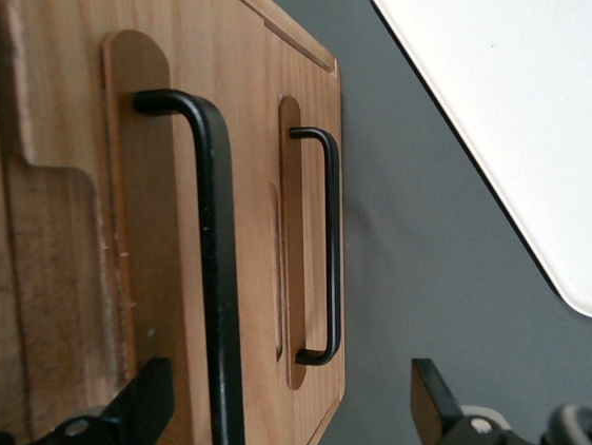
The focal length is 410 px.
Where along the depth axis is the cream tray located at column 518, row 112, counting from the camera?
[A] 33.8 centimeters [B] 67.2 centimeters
A
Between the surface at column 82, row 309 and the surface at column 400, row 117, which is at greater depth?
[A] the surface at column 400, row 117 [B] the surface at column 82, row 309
A
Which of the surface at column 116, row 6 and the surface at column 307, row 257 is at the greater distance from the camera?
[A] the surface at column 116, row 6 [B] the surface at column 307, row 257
B
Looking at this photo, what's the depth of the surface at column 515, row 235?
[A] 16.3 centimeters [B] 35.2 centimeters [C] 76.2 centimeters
B
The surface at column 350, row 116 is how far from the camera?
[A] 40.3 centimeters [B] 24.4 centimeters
A
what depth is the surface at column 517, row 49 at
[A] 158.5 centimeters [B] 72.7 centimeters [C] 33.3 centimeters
C
